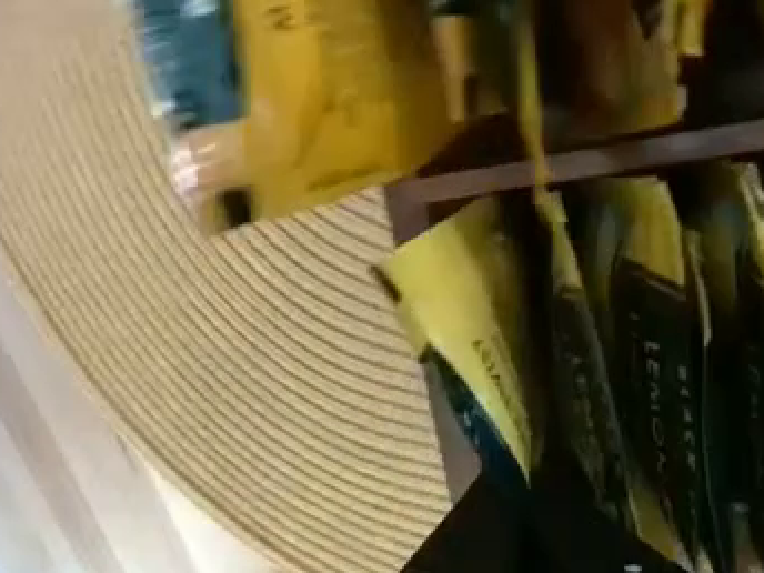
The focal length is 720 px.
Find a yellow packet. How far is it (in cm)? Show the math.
Location: (451, 272)
Edges: (431, 228), (540, 446)
Size in pixels = sqrt((540 - 431)**2 + (446 - 228)**2) = 244 px
True size ~ 3.3 cm
Depth = focal length * true size / size in pixels = 720 * 3.3 / 244 = 9.7 cm
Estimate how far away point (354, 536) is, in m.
0.225
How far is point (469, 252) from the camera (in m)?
0.097
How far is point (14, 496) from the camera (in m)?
0.304
